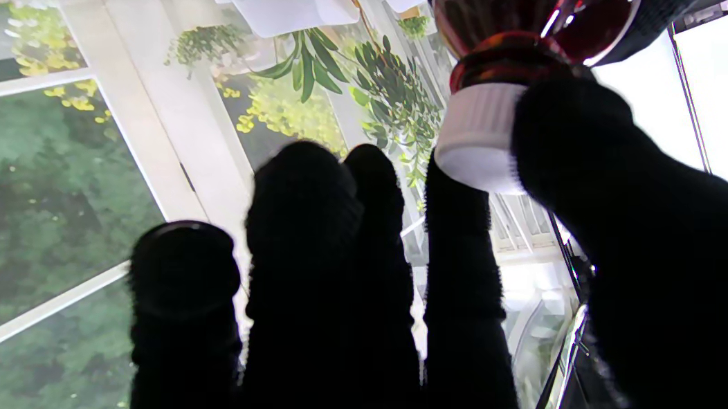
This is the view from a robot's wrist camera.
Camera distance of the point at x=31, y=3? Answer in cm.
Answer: 36.2 centimeters
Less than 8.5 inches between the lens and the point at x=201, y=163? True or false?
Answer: False
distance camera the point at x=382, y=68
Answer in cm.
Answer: 81.0 centimeters
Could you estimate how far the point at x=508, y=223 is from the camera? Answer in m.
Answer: 1.118 meters
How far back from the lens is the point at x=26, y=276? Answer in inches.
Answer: 13.5 inches
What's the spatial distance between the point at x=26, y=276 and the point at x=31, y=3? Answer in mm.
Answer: 274 millimeters
